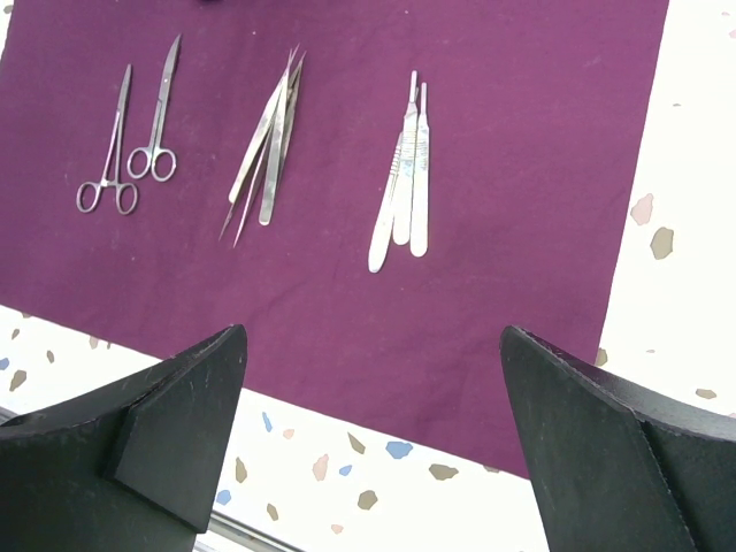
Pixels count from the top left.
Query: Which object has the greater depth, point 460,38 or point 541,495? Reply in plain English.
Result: From the camera's viewpoint, the farther of point 460,38 and point 541,495 is point 460,38.
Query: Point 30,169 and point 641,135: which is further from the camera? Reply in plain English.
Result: Comparing how far point 30,169 and point 641,135 are from the camera, the farther is point 30,169.
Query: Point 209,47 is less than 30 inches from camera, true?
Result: yes
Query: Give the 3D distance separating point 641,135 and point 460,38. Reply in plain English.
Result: Point 460,38 lies at a distance from point 641,135 of about 5.5 inches.
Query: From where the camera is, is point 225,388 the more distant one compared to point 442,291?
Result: no
